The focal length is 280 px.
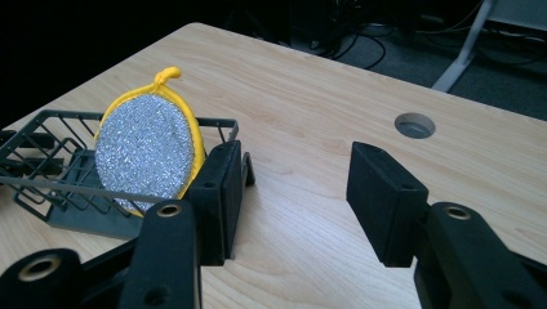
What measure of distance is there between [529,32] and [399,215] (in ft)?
6.84

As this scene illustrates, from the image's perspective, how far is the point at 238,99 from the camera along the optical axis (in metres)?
0.44

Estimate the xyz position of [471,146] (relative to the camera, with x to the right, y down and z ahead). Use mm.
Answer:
(237, -10, 332)

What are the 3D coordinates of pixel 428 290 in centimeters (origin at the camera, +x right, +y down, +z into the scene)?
(3.8, 3.3, 6.7)

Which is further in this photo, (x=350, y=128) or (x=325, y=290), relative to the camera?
(x=350, y=128)

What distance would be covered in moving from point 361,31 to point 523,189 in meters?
1.74

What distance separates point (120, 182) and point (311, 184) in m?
0.20

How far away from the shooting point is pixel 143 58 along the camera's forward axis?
0.57 meters

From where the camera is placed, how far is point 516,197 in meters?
0.28

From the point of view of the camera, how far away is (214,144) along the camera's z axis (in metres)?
0.39

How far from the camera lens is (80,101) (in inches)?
19.36

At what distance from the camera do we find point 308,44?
1.67 meters

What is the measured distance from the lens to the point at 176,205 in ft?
0.23

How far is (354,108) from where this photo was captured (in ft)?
1.31

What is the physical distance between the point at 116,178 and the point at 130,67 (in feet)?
1.24

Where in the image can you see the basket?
[39, 187]

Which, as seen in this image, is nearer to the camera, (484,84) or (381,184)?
(381,184)

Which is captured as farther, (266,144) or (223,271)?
(266,144)
